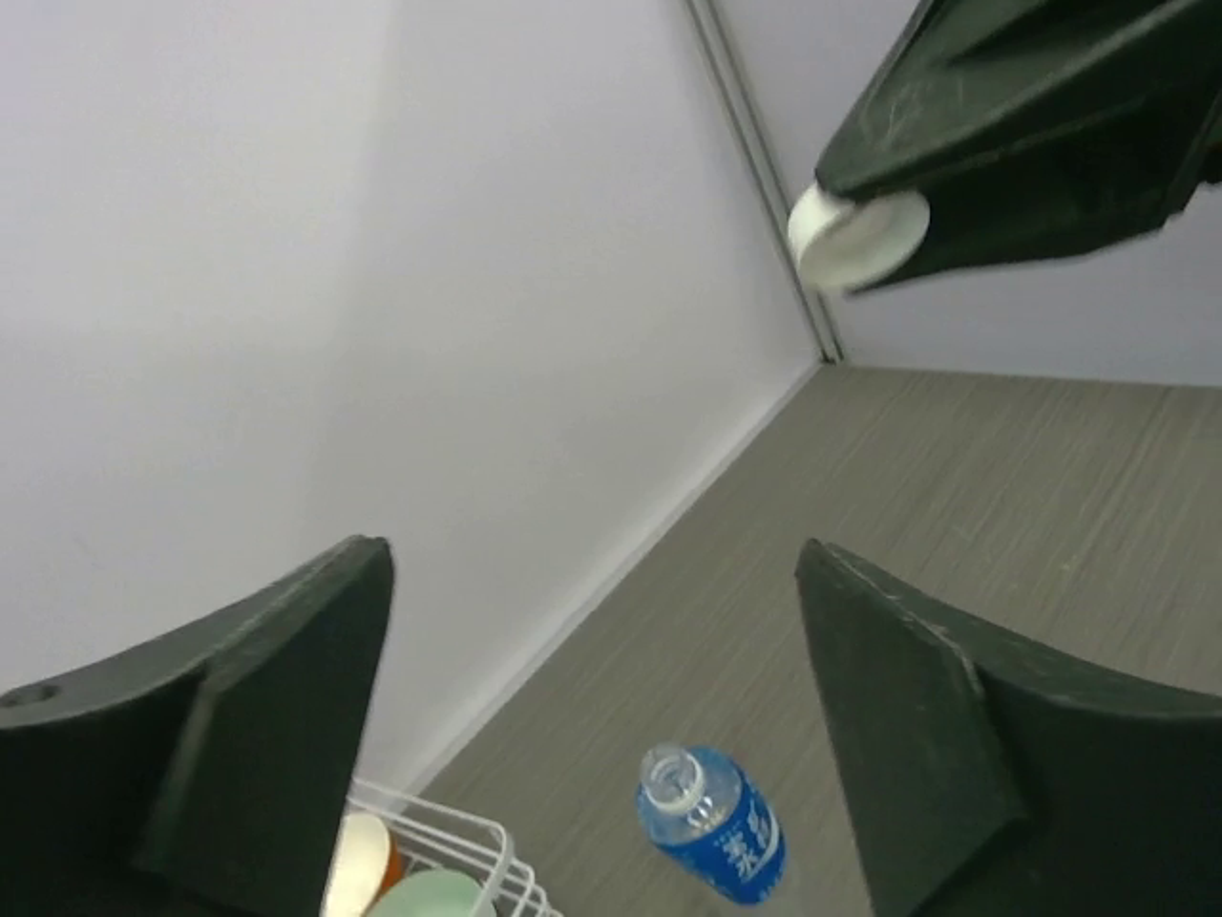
The white bottle cap at pixel (x=846, y=247) is approximately 0.8 inches in width.
A ruler laid along the white bottle cap at pixel (x=846, y=247) would read about 1.2 inches.
